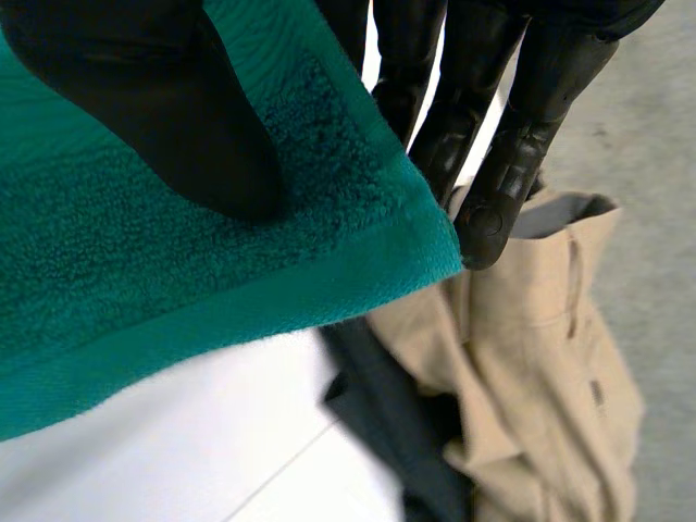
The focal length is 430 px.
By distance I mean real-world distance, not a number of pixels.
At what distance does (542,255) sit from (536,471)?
0.346 ft

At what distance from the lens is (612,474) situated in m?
0.203

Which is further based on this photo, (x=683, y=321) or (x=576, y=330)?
(x=683, y=321)

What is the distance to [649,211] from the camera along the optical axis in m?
0.529

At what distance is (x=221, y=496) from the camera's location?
19.3 cm

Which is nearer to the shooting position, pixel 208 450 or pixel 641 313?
pixel 208 450

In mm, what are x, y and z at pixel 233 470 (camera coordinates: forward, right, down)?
(199, -52, 99)

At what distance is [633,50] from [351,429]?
0.536m

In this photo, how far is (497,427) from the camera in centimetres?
19.8

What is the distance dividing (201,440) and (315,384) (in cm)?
7.2

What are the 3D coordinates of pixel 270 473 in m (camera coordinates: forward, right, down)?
(0.213, -0.037, 0.108)

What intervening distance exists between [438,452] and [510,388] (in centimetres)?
5.5

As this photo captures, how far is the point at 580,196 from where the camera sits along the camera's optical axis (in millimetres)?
298

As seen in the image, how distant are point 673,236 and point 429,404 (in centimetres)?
47.6

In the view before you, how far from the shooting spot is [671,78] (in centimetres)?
48.1

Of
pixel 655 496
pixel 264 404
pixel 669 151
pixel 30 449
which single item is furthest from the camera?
pixel 655 496

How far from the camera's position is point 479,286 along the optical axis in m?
0.198

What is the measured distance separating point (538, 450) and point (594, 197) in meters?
0.181

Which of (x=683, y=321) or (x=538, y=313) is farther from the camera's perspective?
(x=683, y=321)

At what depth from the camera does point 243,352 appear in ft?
0.693

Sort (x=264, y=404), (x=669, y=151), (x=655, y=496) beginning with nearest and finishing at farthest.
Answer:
(x=264, y=404)
(x=669, y=151)
(x=655, y=496)

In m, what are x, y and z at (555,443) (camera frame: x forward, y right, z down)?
(0.197, 0.098, 0.086)

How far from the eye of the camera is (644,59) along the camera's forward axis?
490 mm
